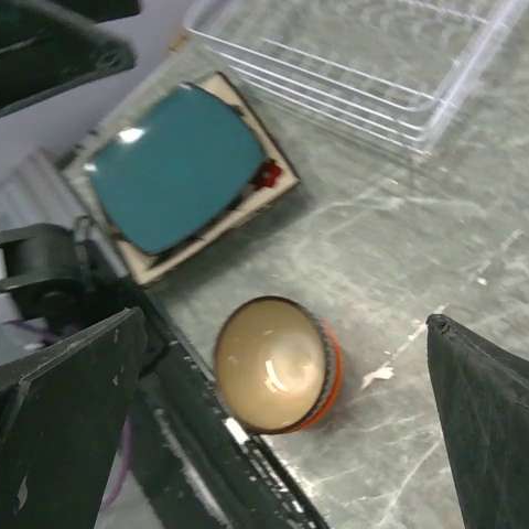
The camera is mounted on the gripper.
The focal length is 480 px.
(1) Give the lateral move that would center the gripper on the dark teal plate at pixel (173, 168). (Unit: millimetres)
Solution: 139 mm to the left
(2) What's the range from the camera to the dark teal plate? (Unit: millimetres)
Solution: 541 mm
